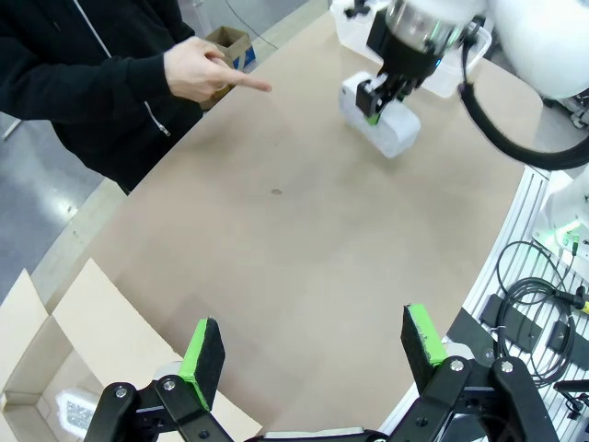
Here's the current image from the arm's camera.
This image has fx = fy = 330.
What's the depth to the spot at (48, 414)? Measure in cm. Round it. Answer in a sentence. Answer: The depth is 44 cm.
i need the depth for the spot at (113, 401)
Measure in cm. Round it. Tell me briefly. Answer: About 8 cm from the camera.
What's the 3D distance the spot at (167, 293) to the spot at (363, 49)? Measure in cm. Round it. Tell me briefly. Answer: ~63 cm
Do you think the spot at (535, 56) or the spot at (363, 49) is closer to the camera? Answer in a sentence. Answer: That would be the spot at (535, 56).
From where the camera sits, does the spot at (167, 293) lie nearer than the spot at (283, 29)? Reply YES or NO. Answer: YES.
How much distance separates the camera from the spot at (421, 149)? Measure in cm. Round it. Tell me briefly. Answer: About 57 cm from the camera.
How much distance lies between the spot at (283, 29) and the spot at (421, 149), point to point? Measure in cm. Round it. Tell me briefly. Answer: approx 203 cm
